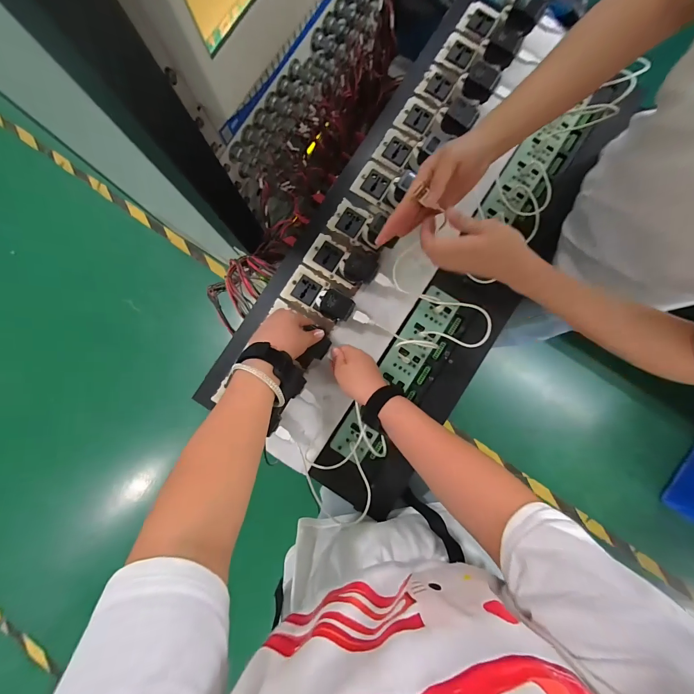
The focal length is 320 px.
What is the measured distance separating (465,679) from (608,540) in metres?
1.480

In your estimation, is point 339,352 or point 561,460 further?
point 561,460

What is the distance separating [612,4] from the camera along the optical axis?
0.311m

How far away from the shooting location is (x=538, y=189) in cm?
55.0

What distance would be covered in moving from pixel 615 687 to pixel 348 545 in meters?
0.294

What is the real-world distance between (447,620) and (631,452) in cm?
148.7

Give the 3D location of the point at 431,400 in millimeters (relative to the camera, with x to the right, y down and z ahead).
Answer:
(144, 92, 542)

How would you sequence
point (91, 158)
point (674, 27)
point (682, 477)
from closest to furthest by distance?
1. point (674, 27)
2. point (91, 158)
3. point (682, 477)

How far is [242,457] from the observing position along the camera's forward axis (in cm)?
30.3

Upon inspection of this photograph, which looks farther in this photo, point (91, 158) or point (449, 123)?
point (91, 158)

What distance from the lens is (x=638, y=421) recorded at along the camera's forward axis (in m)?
1.213

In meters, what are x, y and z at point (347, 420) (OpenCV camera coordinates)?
(0.000, 0.124, 0.536)

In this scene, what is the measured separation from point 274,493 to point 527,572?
0.442 metres

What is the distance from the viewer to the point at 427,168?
0.346 m

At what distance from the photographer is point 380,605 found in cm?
25.6

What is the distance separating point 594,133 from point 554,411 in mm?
1139

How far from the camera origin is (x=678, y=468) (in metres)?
1.158

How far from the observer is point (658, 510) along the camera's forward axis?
122.2 cm

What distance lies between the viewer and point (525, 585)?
0.254m

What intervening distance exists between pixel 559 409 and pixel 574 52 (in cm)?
135.0

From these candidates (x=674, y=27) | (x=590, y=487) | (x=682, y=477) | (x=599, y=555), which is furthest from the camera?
(x=590, y=487)

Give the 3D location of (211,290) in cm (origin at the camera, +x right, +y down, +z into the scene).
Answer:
(-28.7, -11.9, 67.2)

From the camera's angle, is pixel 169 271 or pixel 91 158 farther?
pixel 169 271
